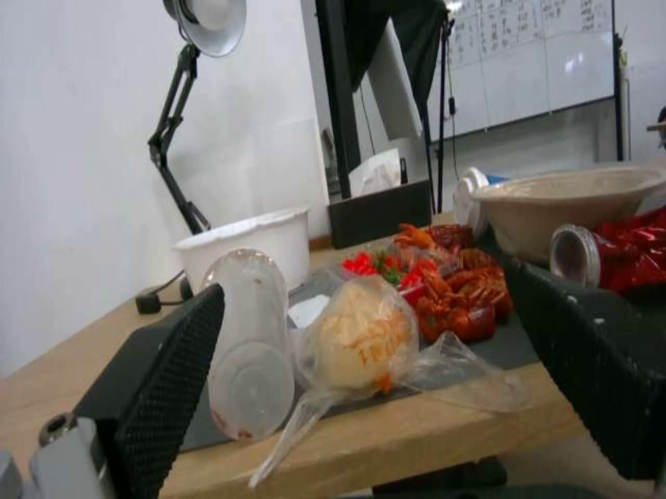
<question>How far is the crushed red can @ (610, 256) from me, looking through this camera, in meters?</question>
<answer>0.269</answer>
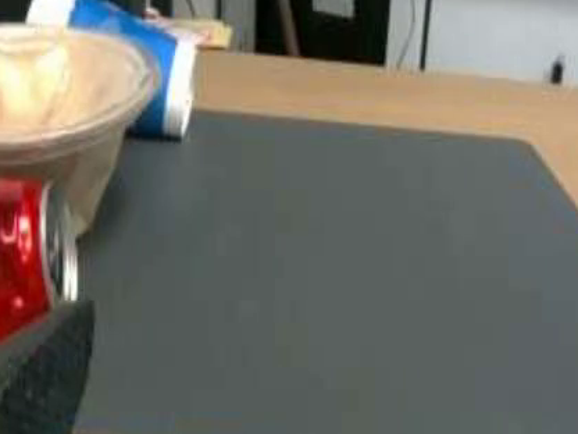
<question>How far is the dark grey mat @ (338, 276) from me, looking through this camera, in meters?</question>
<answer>0.369</answer>
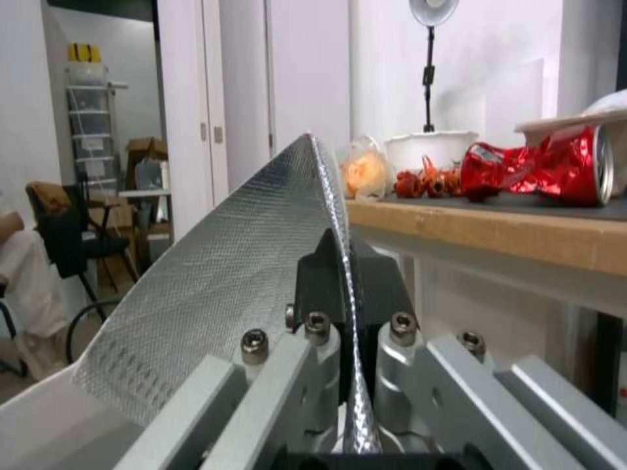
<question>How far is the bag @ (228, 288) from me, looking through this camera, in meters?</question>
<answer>0.167</answer>
